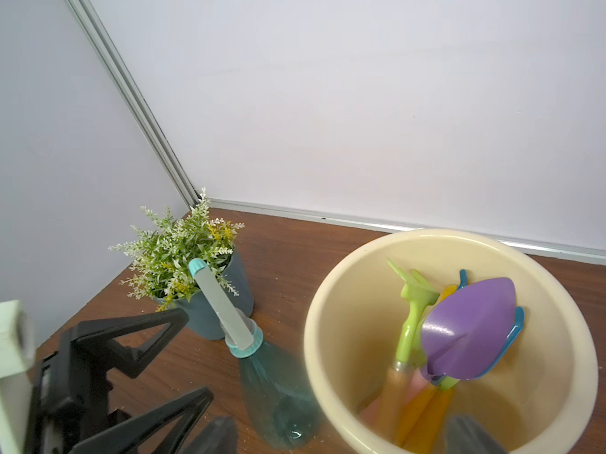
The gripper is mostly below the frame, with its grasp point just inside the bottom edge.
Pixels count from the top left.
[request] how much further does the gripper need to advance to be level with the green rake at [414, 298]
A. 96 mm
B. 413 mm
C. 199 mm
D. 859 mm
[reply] C.
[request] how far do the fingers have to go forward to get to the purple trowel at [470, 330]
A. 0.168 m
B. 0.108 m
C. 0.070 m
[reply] A.
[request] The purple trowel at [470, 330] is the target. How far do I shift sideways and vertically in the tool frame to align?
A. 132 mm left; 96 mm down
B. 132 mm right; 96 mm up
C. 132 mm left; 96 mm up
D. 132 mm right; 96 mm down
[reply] D.
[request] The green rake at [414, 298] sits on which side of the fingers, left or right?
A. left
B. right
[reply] B.
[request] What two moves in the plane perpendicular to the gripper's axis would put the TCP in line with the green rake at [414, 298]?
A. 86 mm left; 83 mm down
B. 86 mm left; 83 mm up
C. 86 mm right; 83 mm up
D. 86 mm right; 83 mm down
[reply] D.
